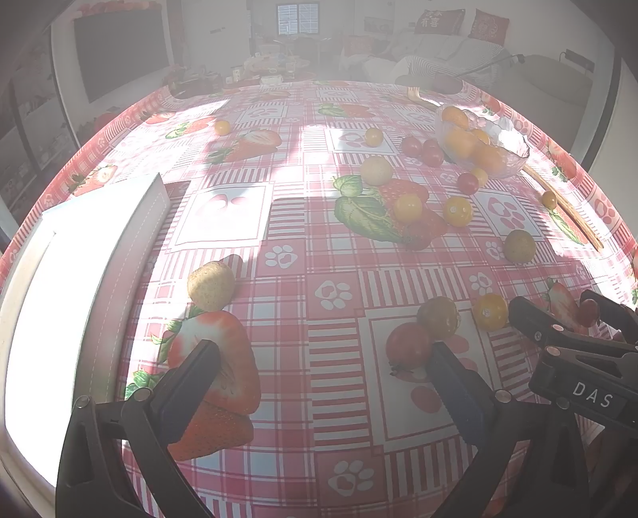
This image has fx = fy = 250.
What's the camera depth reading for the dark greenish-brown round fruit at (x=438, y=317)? Approx. 4.1 inches.
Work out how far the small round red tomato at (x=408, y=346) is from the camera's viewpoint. Approx. 3.9 inches.
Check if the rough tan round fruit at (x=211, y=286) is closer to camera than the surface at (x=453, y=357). No.
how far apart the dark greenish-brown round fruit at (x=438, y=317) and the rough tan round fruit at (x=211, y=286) Approx. 4.4 inches.
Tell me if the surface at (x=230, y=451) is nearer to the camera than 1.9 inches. No.
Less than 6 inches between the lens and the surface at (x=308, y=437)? Yes.
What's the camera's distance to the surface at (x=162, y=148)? Approx. 10.5 inches.
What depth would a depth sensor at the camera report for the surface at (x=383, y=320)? Approx. 4.8 inches.
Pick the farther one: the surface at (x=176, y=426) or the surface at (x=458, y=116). The surface at (x=458, y=116).
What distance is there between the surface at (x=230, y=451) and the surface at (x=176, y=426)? Approx. 1.4 inches.
